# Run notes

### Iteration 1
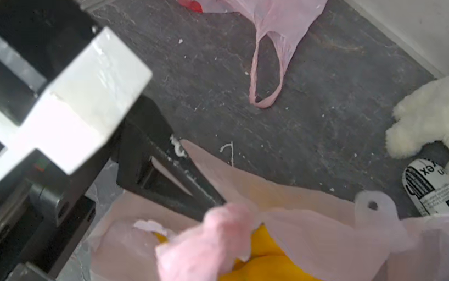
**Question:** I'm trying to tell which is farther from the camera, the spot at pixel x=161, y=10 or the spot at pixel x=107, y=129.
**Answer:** the spot at pixel x=161, y=10

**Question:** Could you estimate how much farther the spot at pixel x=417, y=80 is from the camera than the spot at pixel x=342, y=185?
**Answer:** around 4.1 inches


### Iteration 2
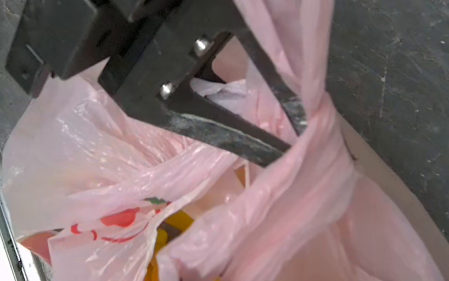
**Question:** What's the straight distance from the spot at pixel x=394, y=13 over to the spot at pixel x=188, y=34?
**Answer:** around 13.0 inches


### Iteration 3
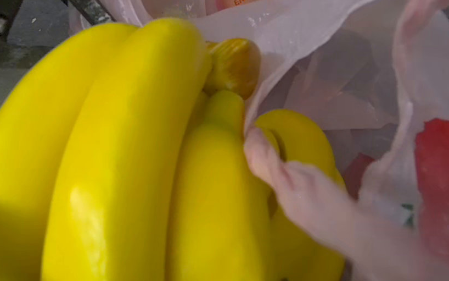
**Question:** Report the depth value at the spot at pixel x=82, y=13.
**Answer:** around 6.5 inches

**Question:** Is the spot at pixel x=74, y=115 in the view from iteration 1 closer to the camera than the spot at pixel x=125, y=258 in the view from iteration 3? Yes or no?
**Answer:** no

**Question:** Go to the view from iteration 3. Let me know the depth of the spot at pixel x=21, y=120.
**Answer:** around 3.5 inches

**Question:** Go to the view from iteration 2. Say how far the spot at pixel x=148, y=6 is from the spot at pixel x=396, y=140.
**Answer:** around 11.6 inches

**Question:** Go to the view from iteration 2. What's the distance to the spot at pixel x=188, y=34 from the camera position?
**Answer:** around 4.1 inches

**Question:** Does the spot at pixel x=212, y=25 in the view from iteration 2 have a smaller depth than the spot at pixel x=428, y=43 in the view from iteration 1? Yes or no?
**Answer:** yes

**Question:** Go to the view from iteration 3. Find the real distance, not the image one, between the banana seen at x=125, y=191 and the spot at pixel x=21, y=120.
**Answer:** around 1.5 inches

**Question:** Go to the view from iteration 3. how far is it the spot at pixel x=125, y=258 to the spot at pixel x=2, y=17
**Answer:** around 4.8 inches

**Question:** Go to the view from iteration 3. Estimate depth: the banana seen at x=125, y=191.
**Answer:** around 2.8 inches

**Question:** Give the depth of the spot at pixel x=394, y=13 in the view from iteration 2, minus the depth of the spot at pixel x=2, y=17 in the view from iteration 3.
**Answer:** 9.2 inches

